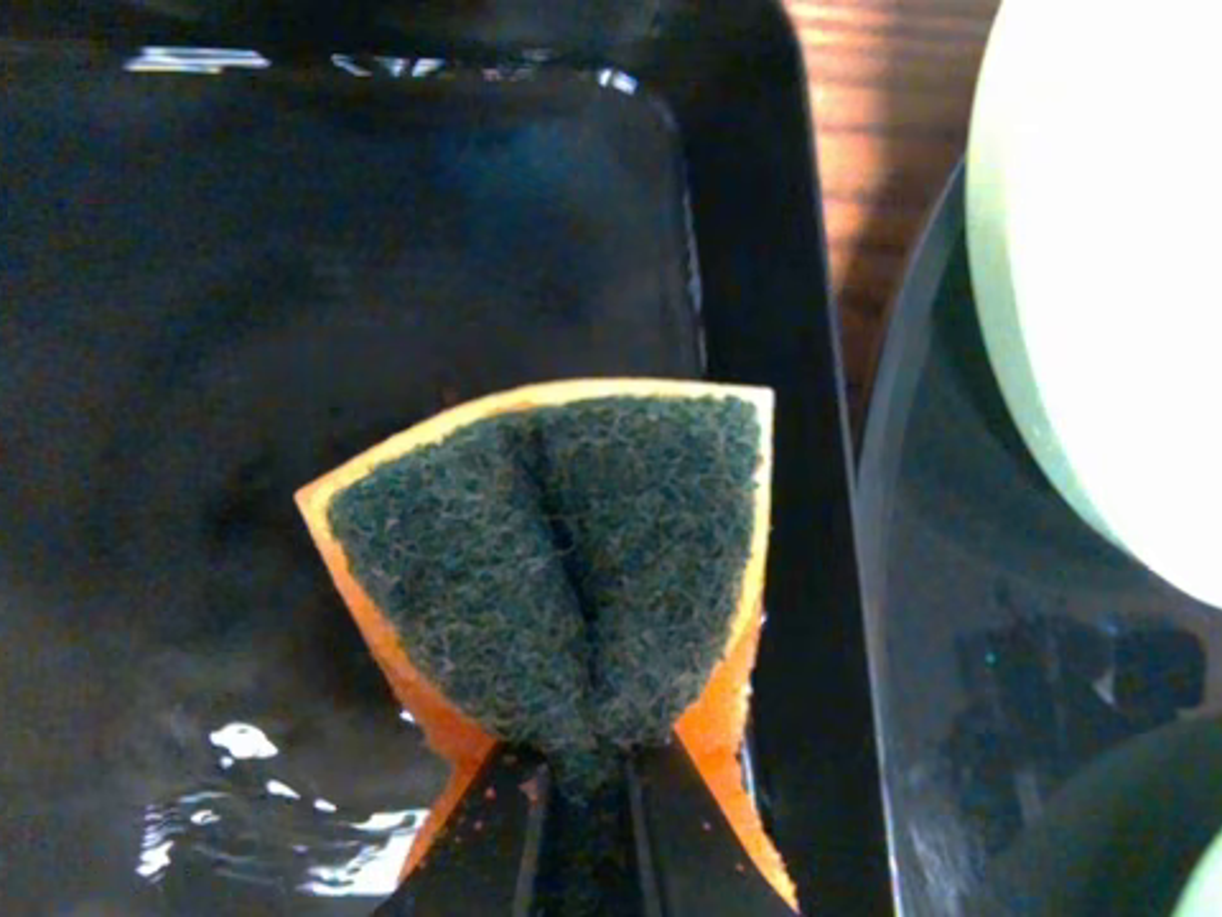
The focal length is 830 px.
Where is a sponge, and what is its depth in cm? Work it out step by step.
Pixel: (540, 533)
Edges: (374, 654), (756, 637)
Size in pixels = √((756 - 374)² + (654 - 637)²) = 382 px
True size ≈ 4.0 cm
Depth = focal length · true size / size in pixels = 830 · 4.0 / 382 = 8.7 cm
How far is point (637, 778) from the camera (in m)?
0.074
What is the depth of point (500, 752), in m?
0.079
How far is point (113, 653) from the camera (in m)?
0.141
